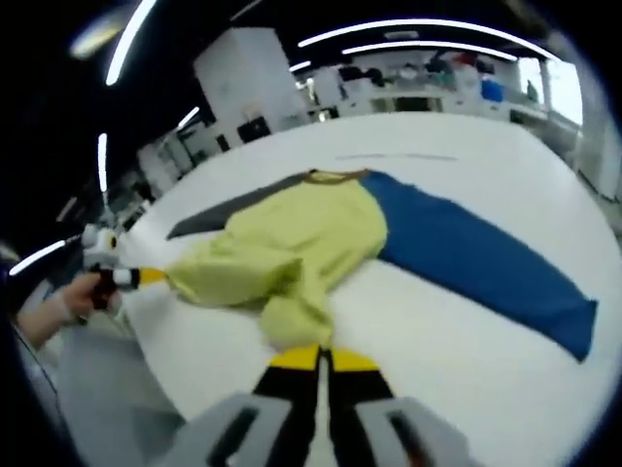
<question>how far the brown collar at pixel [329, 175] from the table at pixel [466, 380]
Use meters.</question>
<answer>Estimated: 0.400 meters.</answer>
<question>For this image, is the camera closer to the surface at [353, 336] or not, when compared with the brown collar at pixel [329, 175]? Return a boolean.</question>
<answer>True</answer>
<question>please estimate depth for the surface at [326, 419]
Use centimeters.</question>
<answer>That's 12.1 centimeters.</answer>
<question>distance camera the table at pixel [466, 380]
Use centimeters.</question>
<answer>About 10.5 centimeters from the camera.</answer>
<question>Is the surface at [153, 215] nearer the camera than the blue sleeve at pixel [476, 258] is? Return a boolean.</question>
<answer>False</answer>
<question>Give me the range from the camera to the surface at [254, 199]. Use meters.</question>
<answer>0.434 meters.</answer>
